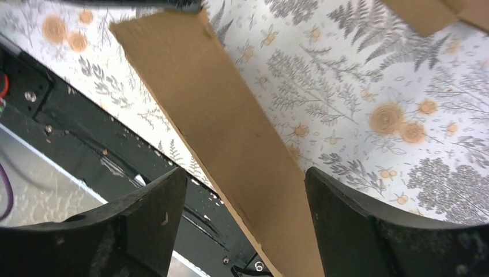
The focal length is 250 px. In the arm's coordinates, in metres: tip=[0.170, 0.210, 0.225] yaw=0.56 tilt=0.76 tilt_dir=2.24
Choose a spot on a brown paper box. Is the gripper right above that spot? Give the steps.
Brown paper box: at (180, 62)
Where the gripper would land: (247, 167)
Offset right in the image ≈ -0.042 m
Offset up in the image ≈ 0.068 m
Image right, in the arm's axes = (cos(yaw), sin(yaw)) = (cos(0.56), sin(0.56)) = (0.847, 0.531)
Image up, in the arm's axes = (-sin(yaw), cos(yaw)) = (-0.531, 0.847)
Move = offset right × image right + offset up × image up = -0.042 × (0.847, 0.531) + 0.068 × (-0.531, 0.847) = (-0.072, 0.035) m
New position = tip + move = (0.170, 0.210) + (-0.072, 0.035) = (0.098, 0.245) m
Length of the move = √((-0.072)² + 0.035²) = 0.080 m
Lined up (within 0.02 m)? 0.080 ≥ 0.02, so no
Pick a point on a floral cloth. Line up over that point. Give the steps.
Floral cloth: at (371, 92)
Where the gripper would land: (247, 167)
Offset right in the image ≈ 0.148 m
Offset up in the image ≈ 0.059 m
Image right, in the arm's axes = (cos(yaw), sin(yaw)) = (cos(0.56), sin(0.56)) = (0.847, 0.531)
Image up, in the arm's axes = (-sin(yaw), cos(yaw)) = (-0.531, 0.847)
Move = offset right × image right + offset up × image up = 0.148 × (0.847, 0.531) + 0.059 × (-0.531, 0.847) = (0.094, 0.129) m
New position = tip + move = (0.170, 0.210) + (0.094, 0.129) = (0.264, 0.339) m
Length of the move = √(0.094² + 0.129²) = 0.160 m
Already lined up (within 0.02 m)? 0.160 ≥ 0.02, so no
